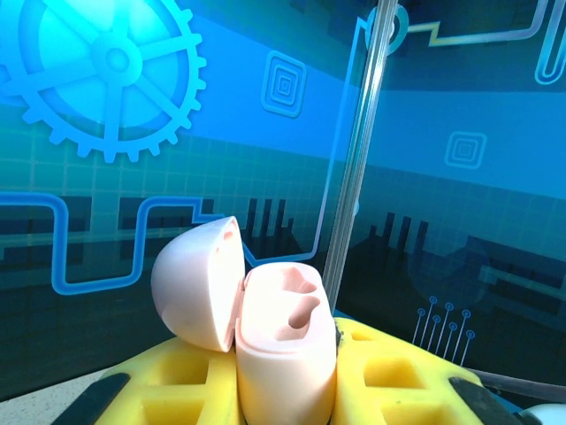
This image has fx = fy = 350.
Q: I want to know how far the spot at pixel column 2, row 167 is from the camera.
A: 16.6 inches
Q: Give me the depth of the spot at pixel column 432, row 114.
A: 31.1 inches
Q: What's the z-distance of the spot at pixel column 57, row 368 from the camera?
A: 20.5 inches
